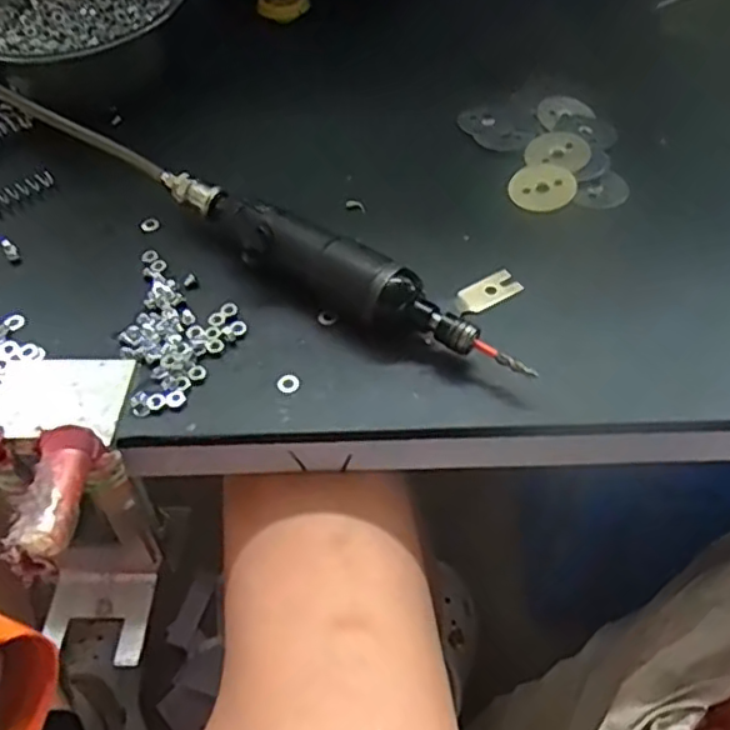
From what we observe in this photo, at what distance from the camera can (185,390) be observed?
1.361 feet

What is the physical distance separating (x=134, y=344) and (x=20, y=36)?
0.34 meters

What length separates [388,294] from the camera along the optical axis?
0.41m

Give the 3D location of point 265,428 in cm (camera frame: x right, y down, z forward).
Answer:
(-5.5, 3.5, 39.8)

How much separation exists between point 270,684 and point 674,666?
11.59 inches

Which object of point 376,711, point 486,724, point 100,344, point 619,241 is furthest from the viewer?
point 486,724

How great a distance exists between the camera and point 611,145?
528 mm

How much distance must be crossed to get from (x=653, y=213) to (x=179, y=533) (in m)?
0.41

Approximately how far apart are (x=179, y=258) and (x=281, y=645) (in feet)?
0.83

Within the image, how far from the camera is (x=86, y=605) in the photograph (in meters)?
0.47

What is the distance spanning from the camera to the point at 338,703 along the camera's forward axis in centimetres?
37.4

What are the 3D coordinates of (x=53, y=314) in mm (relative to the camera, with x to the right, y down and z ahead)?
(-198, -32, 459)

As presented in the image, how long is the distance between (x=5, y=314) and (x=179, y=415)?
0.501 feet

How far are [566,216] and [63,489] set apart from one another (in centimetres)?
36.0

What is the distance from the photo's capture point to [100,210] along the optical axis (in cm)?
52.3

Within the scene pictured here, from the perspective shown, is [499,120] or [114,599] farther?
[499,120]

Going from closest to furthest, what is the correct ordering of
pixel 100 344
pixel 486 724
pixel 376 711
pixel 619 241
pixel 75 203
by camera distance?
pixel 376 711 < pixel 100 344 < pixel 619 241 < pixel 75 203 < pixel 486 724

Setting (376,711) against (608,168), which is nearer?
(376,711)

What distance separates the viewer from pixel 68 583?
1.570 feet

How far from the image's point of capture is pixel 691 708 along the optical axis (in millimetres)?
487

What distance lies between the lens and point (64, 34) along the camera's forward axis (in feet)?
2.00

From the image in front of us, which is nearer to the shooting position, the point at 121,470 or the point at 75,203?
the point at 121,470

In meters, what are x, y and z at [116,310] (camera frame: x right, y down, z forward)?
(-0.154, -0.034, 0.449)
